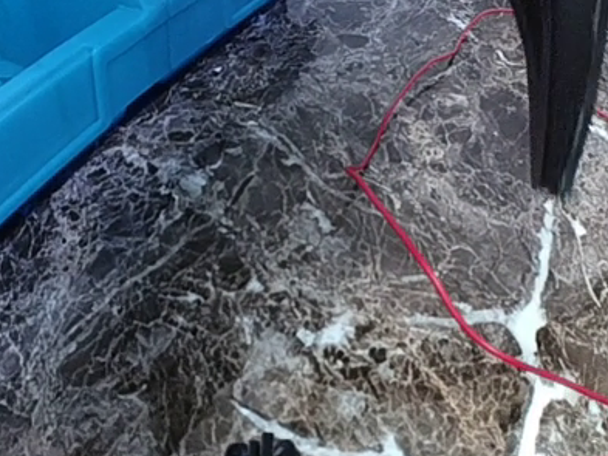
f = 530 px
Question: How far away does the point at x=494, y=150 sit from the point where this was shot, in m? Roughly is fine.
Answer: The depth is 0.23 m.

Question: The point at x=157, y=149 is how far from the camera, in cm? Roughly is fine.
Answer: Around 21 cm.

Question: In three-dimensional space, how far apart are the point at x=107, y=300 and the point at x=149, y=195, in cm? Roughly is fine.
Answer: My estimate is 5 cm.

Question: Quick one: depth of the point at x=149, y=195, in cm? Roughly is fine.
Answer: Looks like 19 cm.

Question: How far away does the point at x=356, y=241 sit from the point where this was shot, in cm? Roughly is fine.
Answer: Its depth is about 19 cm.

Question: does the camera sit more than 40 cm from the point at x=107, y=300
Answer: no

